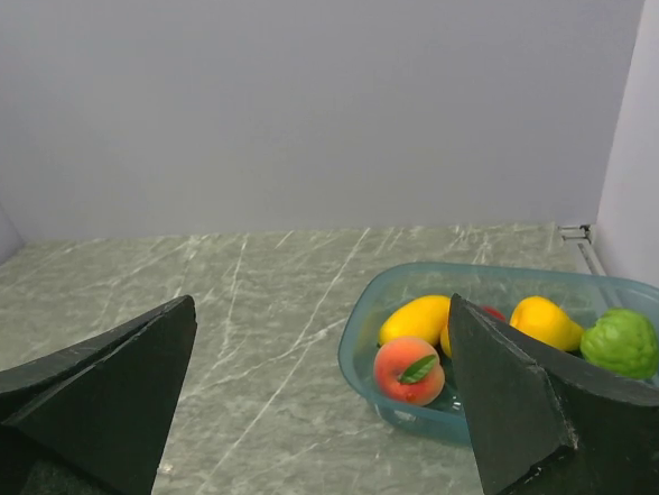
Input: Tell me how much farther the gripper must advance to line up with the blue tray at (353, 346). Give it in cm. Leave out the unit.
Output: 15
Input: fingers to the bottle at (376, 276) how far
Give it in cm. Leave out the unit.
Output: Not in the image.
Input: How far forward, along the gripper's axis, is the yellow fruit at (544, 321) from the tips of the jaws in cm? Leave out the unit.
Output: 18
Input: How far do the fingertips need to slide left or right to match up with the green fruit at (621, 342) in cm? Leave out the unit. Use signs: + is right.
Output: 30
